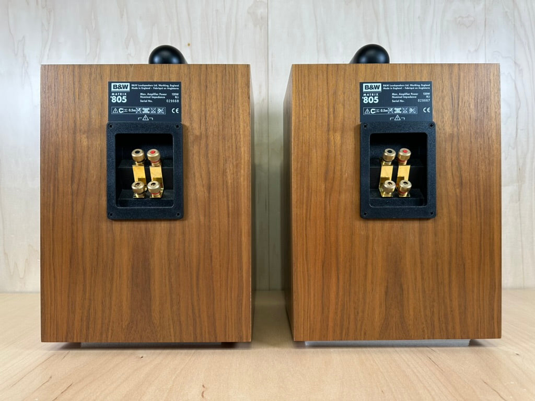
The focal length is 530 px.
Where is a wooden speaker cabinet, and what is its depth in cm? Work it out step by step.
Position in the image: (146, 242)
Endpoints: (146, 340), (148, 65)
Size in the image = √((148 − 146)² + (340 − 65)²) = 275 px
Actual size ≈ 35.5 cm
Distance = focal length × actual size / size in the image = 530 × 35.5 / 275 = 68.4 cm
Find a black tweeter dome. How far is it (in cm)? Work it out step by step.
Position in the image: (166, 56)
Endpoints: (150, 55), (185, 58)
Size in the image = √((185 − 150)² + (58 − 55)²) = 35 px
Actual size ≈ 4.9 cm
Distance = focal length × actual size / size in the image = 530 × 4.9 / 35 = 74.2 cm
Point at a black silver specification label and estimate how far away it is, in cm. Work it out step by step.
Position in the image: (144, 102)
Endpoints: (107, 101), (181, 102)
Size in the image = √((181 − 107)² + (102 − 101)²) = 74 px
Actual size ≈ 9.5 cm
Distance = focal length × actual size / size in the image = 530 × 9.5 / 74 = 68.0 cm
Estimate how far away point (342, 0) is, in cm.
97.4
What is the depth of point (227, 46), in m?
0.975
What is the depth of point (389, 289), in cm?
67.9
